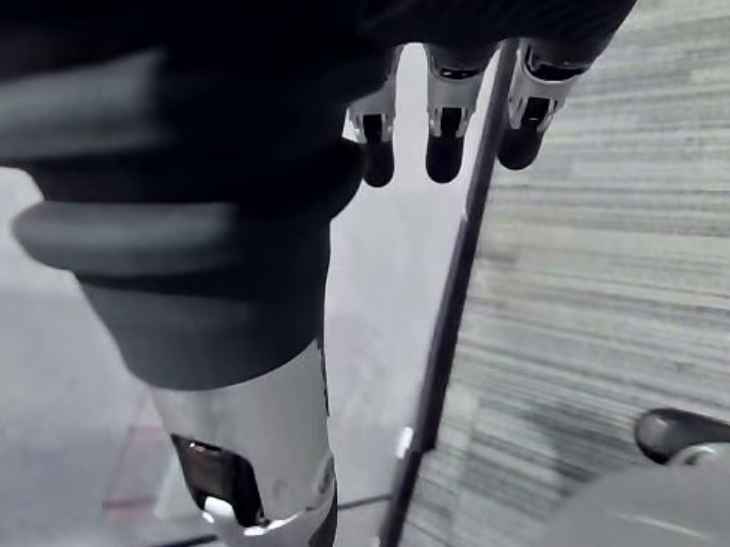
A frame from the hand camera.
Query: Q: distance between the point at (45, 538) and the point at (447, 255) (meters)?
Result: 0.581 meters
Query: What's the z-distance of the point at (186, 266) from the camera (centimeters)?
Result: 5.5 centimeters
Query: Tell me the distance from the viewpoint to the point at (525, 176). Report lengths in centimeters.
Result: 73.7 centimeters
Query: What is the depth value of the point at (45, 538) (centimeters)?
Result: 32.1 centimeters
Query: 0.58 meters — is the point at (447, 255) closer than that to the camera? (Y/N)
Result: N
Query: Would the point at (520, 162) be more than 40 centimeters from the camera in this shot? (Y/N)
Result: N
